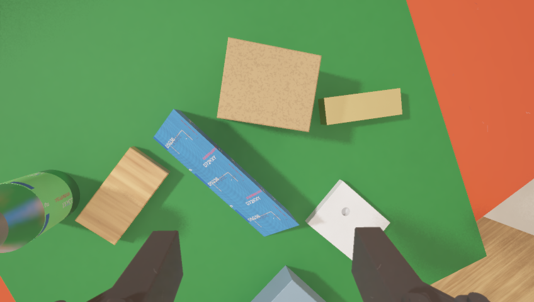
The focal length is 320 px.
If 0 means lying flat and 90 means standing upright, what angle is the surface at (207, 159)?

51°

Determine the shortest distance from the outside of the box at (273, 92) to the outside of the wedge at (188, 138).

18 millimetres

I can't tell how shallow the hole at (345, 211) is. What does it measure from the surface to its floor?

6 millimetres

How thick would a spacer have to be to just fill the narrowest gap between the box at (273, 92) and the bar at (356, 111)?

19 millimetres

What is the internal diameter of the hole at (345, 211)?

9 millimetres

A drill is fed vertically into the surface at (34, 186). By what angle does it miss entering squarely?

90°

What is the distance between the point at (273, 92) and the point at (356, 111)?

92 millimetres

